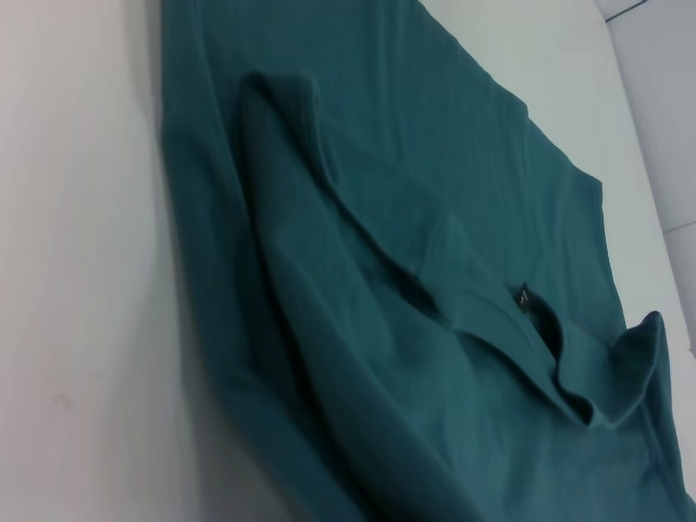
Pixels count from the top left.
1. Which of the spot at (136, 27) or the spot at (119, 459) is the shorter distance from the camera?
the spot at (119, 459)
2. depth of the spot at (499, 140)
50.9 cm
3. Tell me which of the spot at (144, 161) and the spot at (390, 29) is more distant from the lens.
the spot at (390, 29)
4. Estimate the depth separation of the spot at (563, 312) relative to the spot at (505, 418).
15.0 cm
